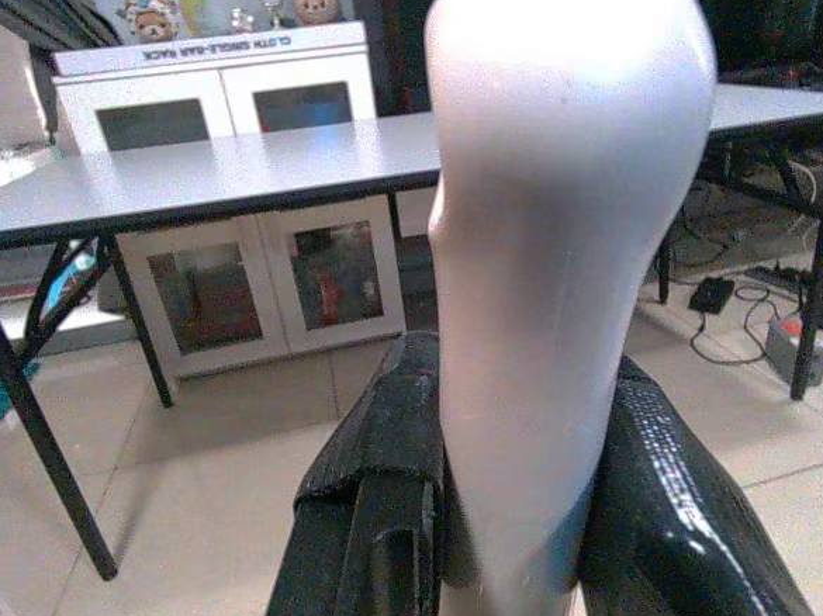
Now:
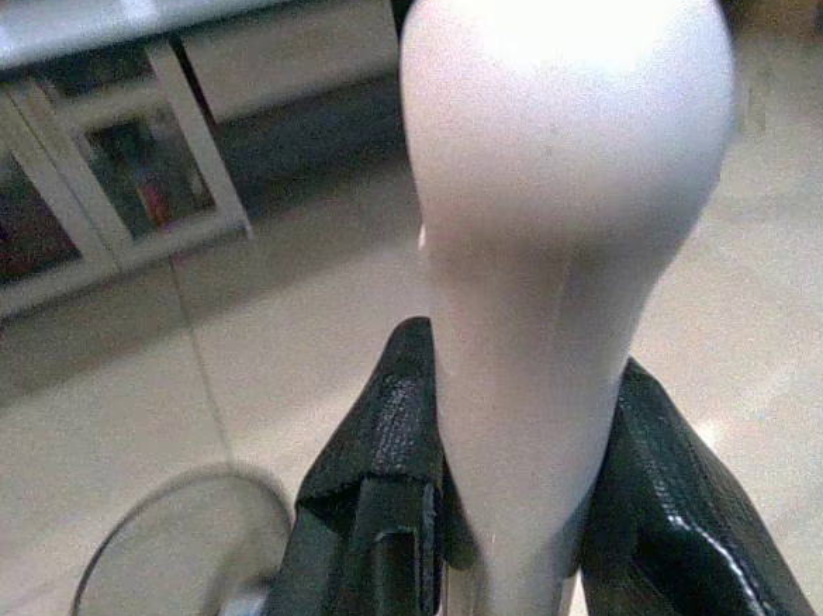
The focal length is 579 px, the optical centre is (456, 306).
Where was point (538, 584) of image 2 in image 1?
on the gripper
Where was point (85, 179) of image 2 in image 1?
[284, 271]
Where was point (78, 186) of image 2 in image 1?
[277, 276]
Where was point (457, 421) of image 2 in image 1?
moved
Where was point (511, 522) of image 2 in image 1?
moved
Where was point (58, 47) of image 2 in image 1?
[323, 176]
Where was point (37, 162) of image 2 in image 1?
[253, 252]
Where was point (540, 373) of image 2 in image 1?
moved
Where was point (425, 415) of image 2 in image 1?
on the gripper
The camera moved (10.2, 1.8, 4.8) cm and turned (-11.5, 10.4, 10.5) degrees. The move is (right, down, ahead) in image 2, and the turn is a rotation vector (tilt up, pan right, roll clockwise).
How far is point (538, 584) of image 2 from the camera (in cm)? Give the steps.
Same point in image 1: it moves with the camera, so can't triangulate
Depth ~ 7.3 cm
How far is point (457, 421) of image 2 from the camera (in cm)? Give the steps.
Same point in image 1: it moved, so can't triangulate
Depth ~ 6.3 cm
